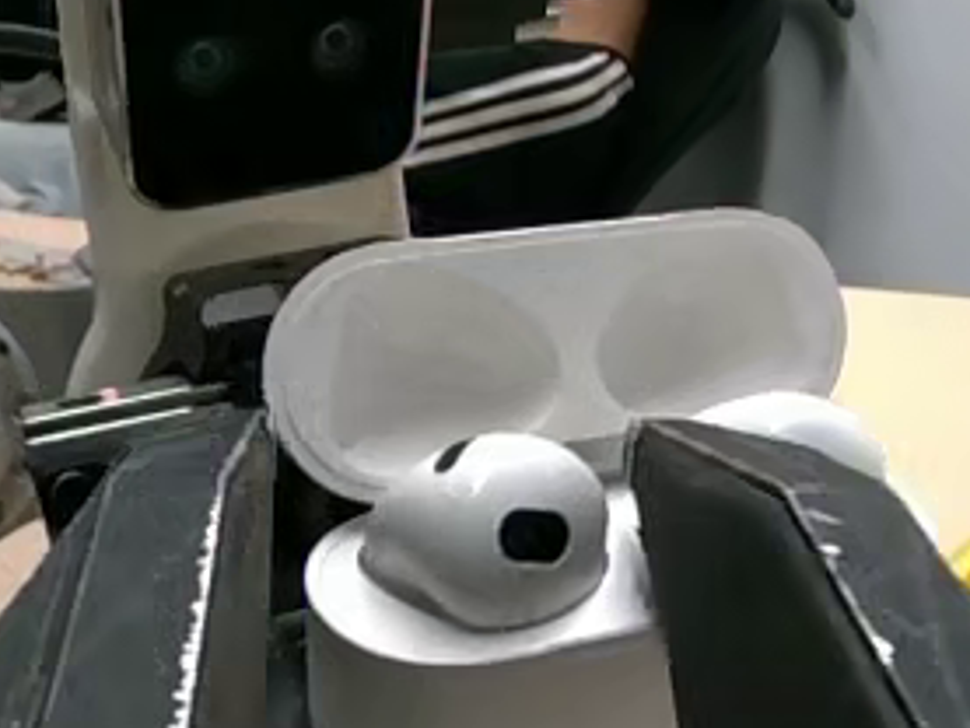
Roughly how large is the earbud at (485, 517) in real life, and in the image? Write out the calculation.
Actual size ≈ 1.5 cm
Endpoints: (485, 435), (485, 628)
Size in the image = 628 − 435 = 193 px
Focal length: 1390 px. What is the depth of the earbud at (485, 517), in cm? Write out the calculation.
Depth = focal length × actual size / size in the image = 1390 × 1.5 / 193 = 10.8 cm
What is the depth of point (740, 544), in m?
0.08
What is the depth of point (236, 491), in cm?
7.9
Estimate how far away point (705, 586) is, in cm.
8.5
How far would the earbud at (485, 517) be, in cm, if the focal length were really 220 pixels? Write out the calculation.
Depth = focal length × actual size / size in the image = 220 × 1.5 / 193 = 1.7 cm
